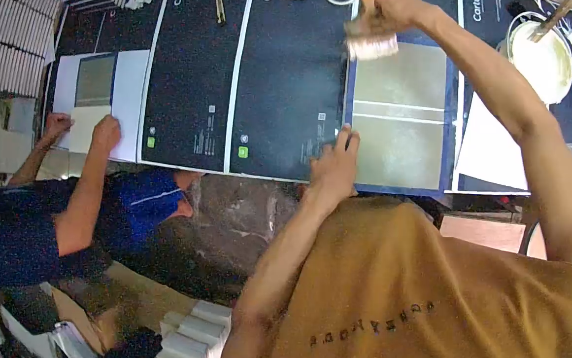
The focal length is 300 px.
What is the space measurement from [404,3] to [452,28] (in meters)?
0.090

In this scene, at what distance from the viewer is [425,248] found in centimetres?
38.1

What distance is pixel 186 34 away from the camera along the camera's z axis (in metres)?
0.774

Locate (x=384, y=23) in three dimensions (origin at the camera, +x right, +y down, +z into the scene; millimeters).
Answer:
(158, -261, 438)

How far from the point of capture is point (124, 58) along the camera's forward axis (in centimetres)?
83.5

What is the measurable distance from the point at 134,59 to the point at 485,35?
104.5 centimetres

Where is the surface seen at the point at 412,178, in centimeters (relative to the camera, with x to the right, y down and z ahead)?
(26.5, 0.3, 59.9)

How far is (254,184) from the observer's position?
1618 millimetres

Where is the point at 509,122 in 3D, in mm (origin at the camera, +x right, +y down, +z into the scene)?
(283, -66, 303)

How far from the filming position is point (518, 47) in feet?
1.554

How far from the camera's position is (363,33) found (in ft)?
1.613

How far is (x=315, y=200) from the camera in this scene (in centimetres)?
47.1

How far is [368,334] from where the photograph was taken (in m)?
0.261

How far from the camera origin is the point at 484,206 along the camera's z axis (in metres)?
1.457
